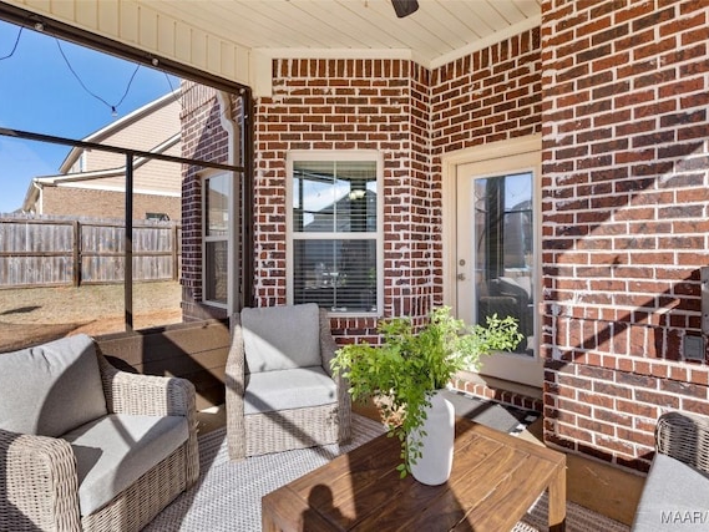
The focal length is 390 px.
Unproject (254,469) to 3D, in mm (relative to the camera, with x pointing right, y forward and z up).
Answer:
(-610, 2381, -1237)

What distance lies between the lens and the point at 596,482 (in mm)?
2221

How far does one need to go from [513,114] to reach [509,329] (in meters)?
2.37

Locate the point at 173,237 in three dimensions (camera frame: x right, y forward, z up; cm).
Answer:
(-222, 477, 35)

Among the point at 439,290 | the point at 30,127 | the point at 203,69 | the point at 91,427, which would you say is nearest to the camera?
the point at 91,427

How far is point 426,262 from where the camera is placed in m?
3.80

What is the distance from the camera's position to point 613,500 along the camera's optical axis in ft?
6.91

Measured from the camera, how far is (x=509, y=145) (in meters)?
3.38

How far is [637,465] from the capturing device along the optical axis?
221 cm

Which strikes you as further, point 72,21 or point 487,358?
point 487,358

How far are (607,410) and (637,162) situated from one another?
4.54ft

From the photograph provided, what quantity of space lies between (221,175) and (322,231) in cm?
153

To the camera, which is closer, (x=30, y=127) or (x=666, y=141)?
(x=666, y=141)

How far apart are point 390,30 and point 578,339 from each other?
2.71 meters

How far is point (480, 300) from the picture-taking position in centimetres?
371

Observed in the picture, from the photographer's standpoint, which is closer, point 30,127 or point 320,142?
point 30,127

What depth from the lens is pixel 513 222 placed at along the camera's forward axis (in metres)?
3.51

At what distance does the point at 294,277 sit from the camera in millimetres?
3725

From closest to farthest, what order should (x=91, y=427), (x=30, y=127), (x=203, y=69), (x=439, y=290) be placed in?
(x=91, y=427) < (x=30, y=127) < (x=203, y=69) < (x=439, y=290)

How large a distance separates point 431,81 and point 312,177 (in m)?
1.49

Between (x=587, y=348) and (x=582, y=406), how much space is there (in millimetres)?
353

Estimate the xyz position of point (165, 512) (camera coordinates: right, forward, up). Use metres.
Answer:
(-0.97, 1.97, -1.26)

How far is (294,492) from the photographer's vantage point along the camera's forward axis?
1.39m
